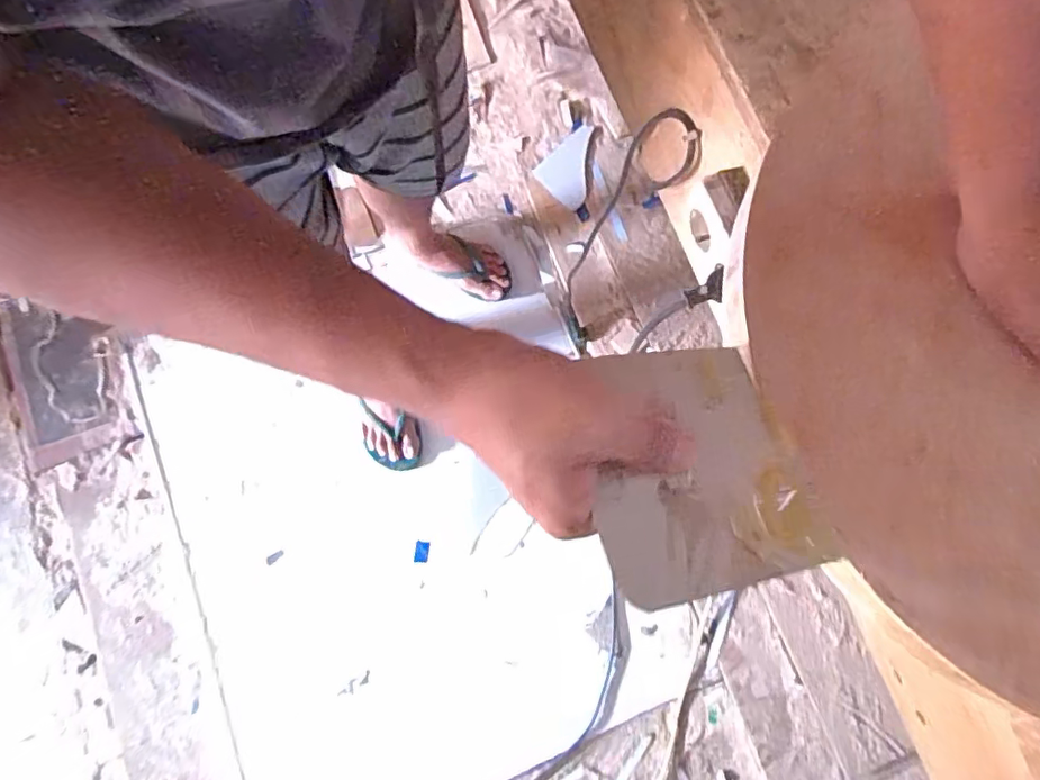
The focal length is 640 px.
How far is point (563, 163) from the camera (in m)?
1.31
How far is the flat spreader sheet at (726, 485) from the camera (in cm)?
31.8
